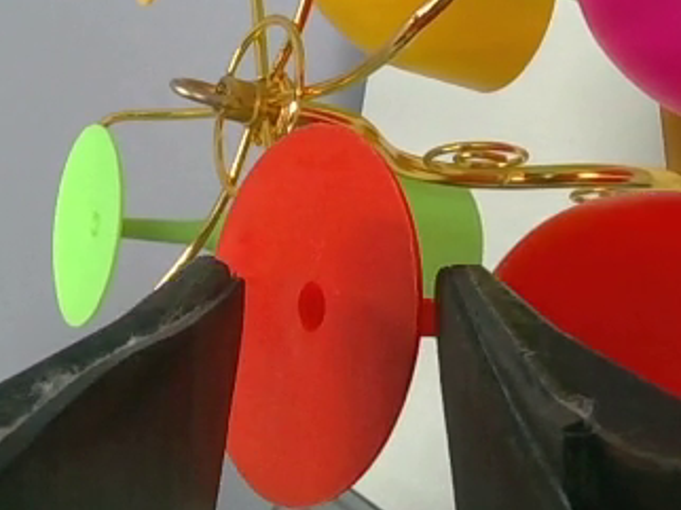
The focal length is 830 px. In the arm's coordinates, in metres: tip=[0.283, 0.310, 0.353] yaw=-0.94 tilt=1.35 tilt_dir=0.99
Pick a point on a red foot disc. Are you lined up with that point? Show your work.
Red foot disc: pixel (322, 339)
Where the gripper would land if lowered straight down: (344, 278)
Offset right in the picture ≈ -0.007 m
Offset up in the picture ≈ -0.010 m
Picture right, in the arm's axes = (cos(yaw), sin(yaw)) = (cos(-0.94), sin(-0.94)) = (0.590, -0.808)
Picture up, in the arm's axes = (-sin(yaw), cos(yaw)) = (0.808, 0.590)
Move = offset right × picture right + offset up × picture up = -0.007 × (0.590, -0.808) + (-0.010) × (0.808, 0.590) = (-0.012, 0.000) m
Goal = tip + move = (0.283, 0.310) + (-0.012, 0.000) = (0.271, 0.310) m
Distance to move = √((-0.012)² + 0.000²) = 0.012 m
Lined up (within 0.02 m)? 0.012 < 0.02, so yes
